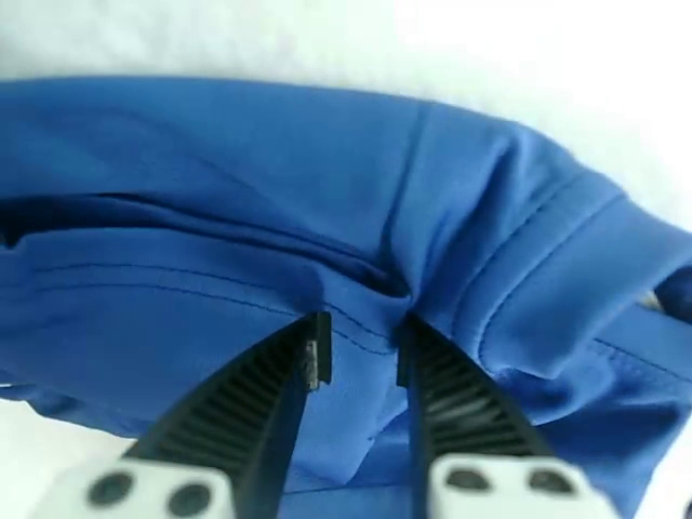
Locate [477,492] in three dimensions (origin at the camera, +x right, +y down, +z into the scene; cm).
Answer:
(1.8, 3.4, 7.2)

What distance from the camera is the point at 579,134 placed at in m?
0.114

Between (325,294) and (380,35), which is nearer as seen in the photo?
(380,35)

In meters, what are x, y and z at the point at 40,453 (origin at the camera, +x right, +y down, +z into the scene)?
(-0.114, 0.070, 0.176)

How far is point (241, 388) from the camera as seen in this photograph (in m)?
0.100

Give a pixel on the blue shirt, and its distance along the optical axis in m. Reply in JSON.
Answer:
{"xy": [216, 216], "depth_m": 0.129}

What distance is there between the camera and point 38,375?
14.6 cm

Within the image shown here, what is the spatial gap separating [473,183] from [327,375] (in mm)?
62

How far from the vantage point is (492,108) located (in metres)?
0.112

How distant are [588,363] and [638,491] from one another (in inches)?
1.97

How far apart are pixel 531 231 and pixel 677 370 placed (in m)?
0.059

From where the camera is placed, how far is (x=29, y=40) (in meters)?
0.109

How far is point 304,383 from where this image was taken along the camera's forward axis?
0.118m

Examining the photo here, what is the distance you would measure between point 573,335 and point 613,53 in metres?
0.065

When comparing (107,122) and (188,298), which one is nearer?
(107,122)

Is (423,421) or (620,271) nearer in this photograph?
(423,421)

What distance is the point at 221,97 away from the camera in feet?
0.360

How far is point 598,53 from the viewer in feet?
0.346
